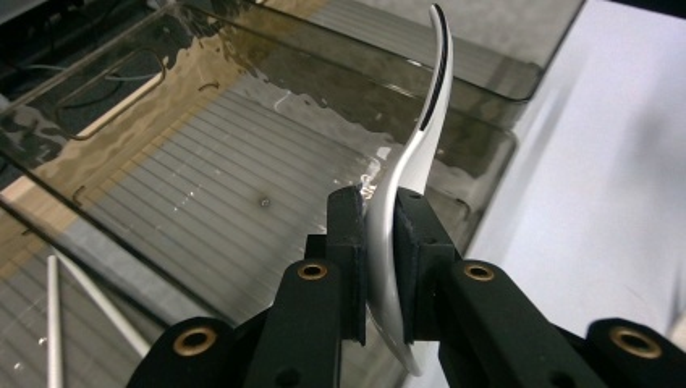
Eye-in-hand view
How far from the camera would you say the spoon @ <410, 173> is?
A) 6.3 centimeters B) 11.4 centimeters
B
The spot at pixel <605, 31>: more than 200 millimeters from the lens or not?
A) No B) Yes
B
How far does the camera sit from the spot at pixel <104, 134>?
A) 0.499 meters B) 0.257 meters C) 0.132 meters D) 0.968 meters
B
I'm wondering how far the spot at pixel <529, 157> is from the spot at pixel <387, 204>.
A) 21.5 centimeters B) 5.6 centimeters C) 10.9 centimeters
A
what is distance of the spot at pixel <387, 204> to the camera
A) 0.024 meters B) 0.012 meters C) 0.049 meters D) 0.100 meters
D
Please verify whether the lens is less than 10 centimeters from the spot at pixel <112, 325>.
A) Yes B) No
B
